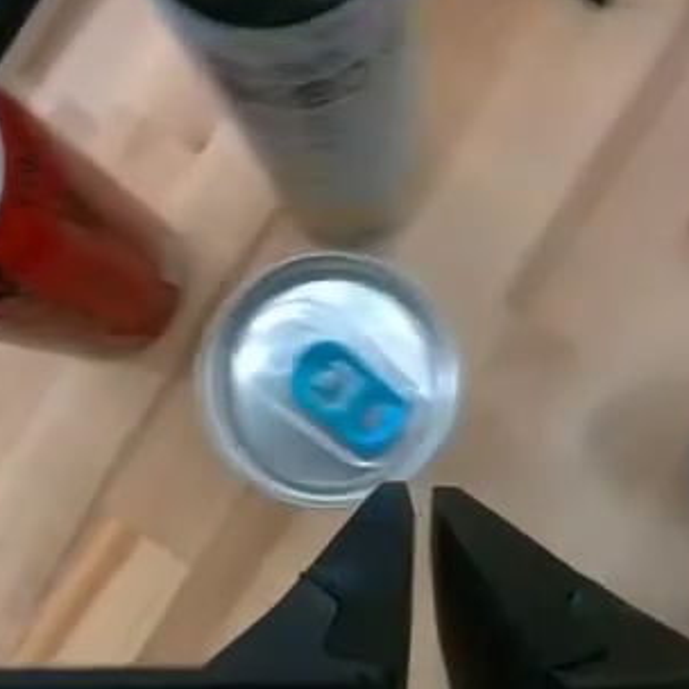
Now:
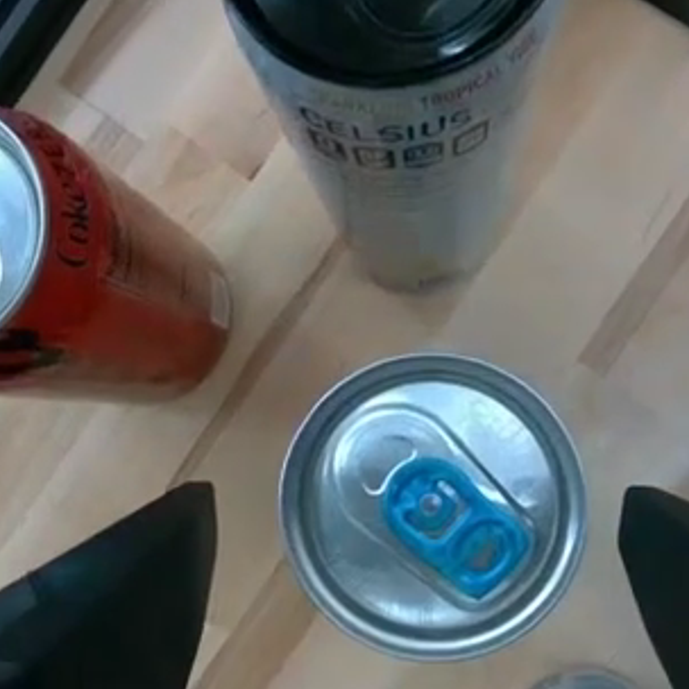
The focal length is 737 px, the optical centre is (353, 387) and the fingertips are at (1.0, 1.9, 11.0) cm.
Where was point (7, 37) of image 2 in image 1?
out of view
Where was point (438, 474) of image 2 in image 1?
[338, 354]
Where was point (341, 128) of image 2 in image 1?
[243, 69]
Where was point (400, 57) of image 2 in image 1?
[279, 1]
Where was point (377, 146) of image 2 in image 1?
[274, 83]
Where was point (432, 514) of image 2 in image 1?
[332, 387]
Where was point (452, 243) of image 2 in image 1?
[364, 187]
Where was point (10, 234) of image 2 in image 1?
out of view
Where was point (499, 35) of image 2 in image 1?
out of view
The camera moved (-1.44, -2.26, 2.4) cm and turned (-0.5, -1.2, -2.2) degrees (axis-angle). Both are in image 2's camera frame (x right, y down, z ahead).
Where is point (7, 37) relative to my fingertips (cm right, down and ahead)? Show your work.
Match in image 1: out of view, so can't triangulate
Estimated depth ≈ 26.5 cm
Right of the camera ≈ -12.6 cm
Down from the camera ≈ -12.8 cm
From the fingertips = (right, down, depth) − fingertips = (-12.6, -12.8, 26.5) − (1.0, 1.9, 11.0) = (-13.6, -14.7, 15.5) cm
If I closed now, would that point be between the fingertips? no
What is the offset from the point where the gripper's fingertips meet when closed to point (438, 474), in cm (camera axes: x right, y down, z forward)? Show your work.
Match in image 1: (338, 354)
Lens distortion: small
With the camera's turn undone = (338, 354) rotated by (0.5, 1.2, 2.2) degrees = (355, 347)
Disparity in y = 347 − 474 = -127 px
Pixels from centre = 347 − 387 = -40 px
Depth = (focal length × move down − pixels from centre × move ahead) ÷ disparity = (737 × (-2.26) − (-40) × 2.4) ÷ (-127) = (-1665.62 − (-96)) ÷ (-127) = -1569.62 ÷ (-127) = 12.4 cm
Right of the camera = (x − centre x) × depth ÷ focal length = (438 − 353) × 12.4 ÷ 737 = 1.4 cm
Down from the camera = (y − centre y) × depth ÷ focal length = (474 − 387) × 12.4 ÷ 737 = 1.5 cm
From the fingertips = (right, down, depth) − fingertips = (1.4, 1.5, 12.4) − (1.0, 1.9, 11.0) = (0.4, -0.4, 1.4) cm
If I closed now, would that point be between the fingertips? no
